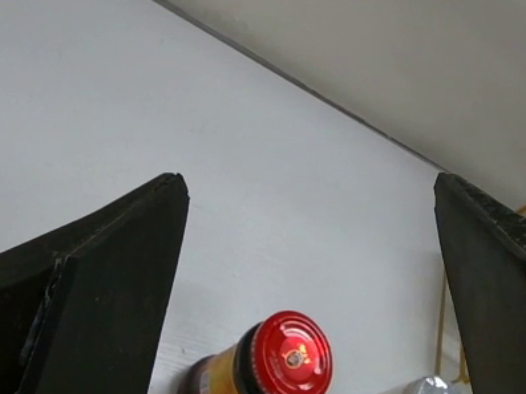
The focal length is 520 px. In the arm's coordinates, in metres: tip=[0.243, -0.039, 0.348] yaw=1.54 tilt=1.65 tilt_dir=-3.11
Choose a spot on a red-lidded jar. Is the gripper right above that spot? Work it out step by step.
Red-lidded jar: at (275, 372)
Going straight down, the gripper lands: below the picture
Offset right in the picture ≈ 0.121 m
Offset up in the picture ≈ 0.035 m
Picture right, in the arm's axes = (cos(yaw), sin(yaw)) = (cos(1.54), sin(1.54)) = (0.031, 1.000)
Picture up, in the arm's axes = (-sin(yaw), cos(yaw)) = (-1.000, 0.031)
Move = offset right × picture right + offset up × picture up = 0.121 × (0.031, 1.000) + 0.035 × (-1.000, 0.031) = (-0.031, 0.122) m
New position = tip + move = (0.243, -0.039) + (-0.031, 0.122) = (0.212, 0.083) m
Length of the move = √((-0.031)² + 0.122²) = 0.126 m
Lined up (within 0.02 m)? 0.126 ≥ 0.02, so no
